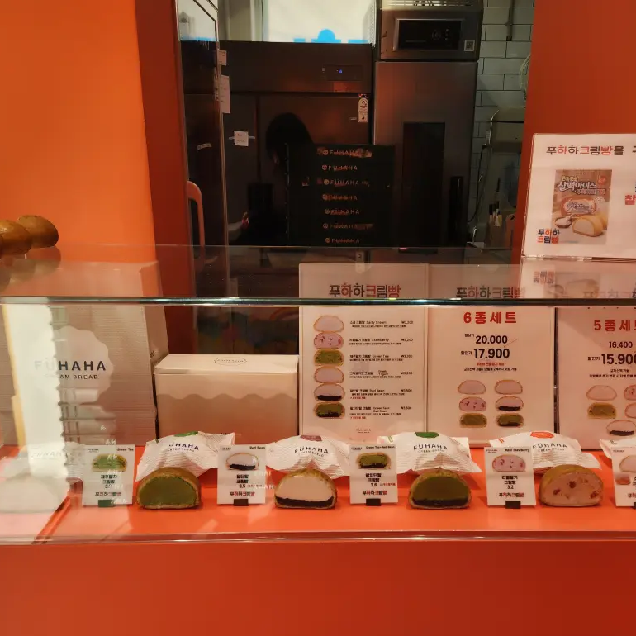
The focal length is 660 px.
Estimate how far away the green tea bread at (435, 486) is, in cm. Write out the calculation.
Opposite edges: (409, 489), (470, 489)
True size ≈ 8.5 cm
Size in the image = 470 - 409 = 61 px
Depth = focal length * true size / size in the image = 660 * 8.5 / 61 = 92.0 cm
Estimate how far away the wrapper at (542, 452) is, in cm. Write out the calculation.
Opposite edges: (489, 443), (600, 468)
True size ≈ 17.6 cm
Size in the image = sqrt((600 - 489)^2 + (468 - 443)^2) = 114 px
Depth = focal length * true size / size in the image = 660 * 17.6 / 114 = 101.9 cm
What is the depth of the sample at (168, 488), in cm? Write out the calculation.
Opposite edges: (136, 488), (200, 488)
True size ≈ 8.8 cm
Size in the image = 200 - 136 = 64 px
Depth = focal length * true size / size in the image = 660 * 8.8 / 64 = 90.8 cm
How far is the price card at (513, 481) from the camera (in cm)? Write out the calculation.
Opposite edges: (510, 447), (510, 507)
True size ≈ 8.3 cm
Size in the image = 507 - 447 = 60 px
Depth = focal length * true size / size in the image = 660 * 8.3 / 60 = 91.3 cm
